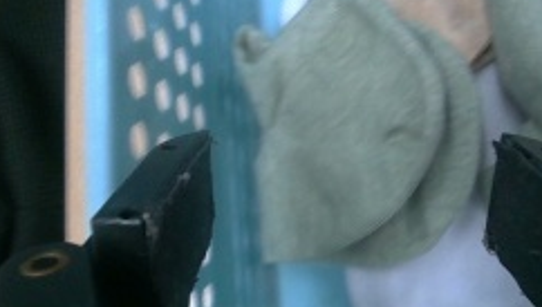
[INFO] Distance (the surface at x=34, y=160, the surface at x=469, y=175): 18.1 cm
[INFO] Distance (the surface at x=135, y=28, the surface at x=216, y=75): 6.1 cm
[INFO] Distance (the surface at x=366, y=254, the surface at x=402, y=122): 4.2 cm
